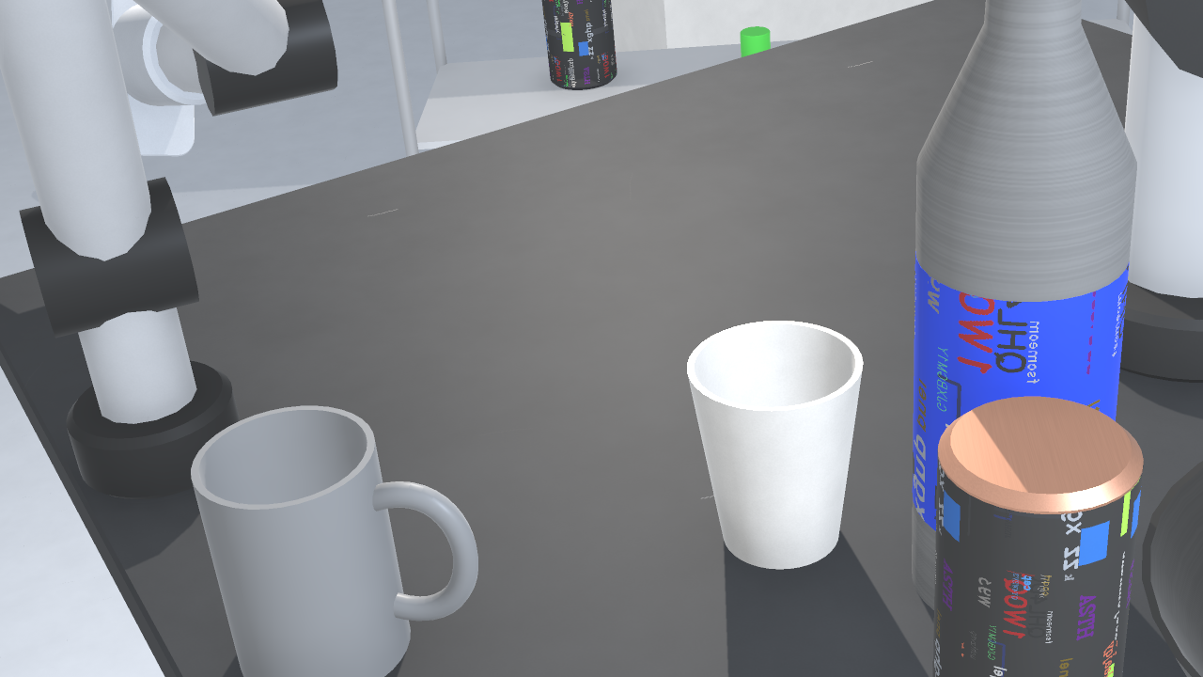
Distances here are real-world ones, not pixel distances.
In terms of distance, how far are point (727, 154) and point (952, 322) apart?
19.78 inches

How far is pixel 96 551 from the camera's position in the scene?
1839mm

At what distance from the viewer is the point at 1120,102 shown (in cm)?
107.7

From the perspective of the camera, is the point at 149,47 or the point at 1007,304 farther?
the point at 149,47

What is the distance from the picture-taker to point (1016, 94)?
0.53 meters

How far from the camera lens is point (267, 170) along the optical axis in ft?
9.13

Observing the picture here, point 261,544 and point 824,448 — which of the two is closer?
point 261,544

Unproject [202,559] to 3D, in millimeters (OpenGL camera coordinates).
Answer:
(-180, -100, -717)

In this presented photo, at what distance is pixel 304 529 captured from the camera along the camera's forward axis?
58.8 cm

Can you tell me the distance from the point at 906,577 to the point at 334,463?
0.24 m

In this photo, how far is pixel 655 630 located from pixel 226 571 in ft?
0.57

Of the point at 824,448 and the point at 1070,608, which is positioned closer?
the point at 1070,608

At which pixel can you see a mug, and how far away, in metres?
(319, 547), 0.594 metres

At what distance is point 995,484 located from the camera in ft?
1.67

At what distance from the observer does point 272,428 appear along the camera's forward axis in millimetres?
642

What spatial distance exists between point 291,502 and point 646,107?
622mm

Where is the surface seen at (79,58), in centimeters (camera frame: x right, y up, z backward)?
(-20.8, 11.2, -63.6)

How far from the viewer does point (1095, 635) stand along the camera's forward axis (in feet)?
1.74
